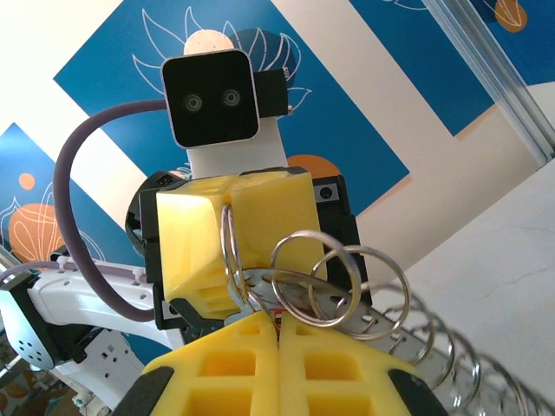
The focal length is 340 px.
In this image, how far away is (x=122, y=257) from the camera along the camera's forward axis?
0.749m

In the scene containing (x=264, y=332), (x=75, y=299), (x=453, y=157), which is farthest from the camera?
(x=453, y=157)

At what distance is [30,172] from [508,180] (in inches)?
39.11

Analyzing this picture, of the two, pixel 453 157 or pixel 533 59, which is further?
pixel 453 157

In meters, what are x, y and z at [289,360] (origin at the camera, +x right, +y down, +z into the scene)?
(0.003, 0.030, 0.067)

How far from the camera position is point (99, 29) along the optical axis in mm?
645

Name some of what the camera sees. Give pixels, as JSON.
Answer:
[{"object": "keyring", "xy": [347, 287]}, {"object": "red key", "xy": [275, 308]}]

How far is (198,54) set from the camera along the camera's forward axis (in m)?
0.155

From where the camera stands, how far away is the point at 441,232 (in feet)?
2.356

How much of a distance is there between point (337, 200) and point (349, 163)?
0.541 metres

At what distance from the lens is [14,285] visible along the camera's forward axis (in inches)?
12.81

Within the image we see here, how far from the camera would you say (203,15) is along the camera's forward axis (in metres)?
0.636

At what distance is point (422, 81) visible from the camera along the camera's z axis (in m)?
0.653

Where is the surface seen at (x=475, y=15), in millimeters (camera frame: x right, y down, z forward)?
(353, -341, 596)

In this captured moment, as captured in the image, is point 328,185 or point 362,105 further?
point 362,105

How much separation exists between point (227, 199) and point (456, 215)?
73.9 cm

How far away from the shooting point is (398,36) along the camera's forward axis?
636mm

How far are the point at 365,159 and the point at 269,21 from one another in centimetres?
32.4
